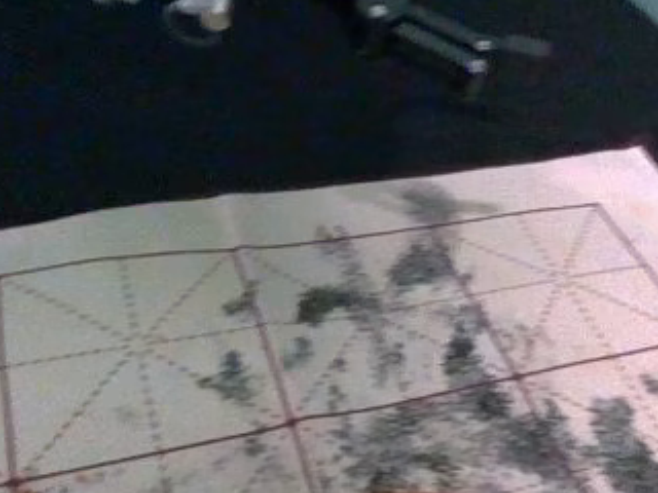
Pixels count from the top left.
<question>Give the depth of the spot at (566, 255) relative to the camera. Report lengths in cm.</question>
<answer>40 centimetres.</answer>
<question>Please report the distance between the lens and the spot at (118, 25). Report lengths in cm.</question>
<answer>51 centimetres.</answer>
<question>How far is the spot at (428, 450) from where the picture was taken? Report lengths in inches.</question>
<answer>12 inches.</answer>
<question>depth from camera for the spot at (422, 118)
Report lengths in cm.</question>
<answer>47 centimetres.</answer>
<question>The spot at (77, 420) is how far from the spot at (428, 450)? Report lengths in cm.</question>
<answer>13 centimetres.</answer>
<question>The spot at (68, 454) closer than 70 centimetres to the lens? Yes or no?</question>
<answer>Yes.</answer>
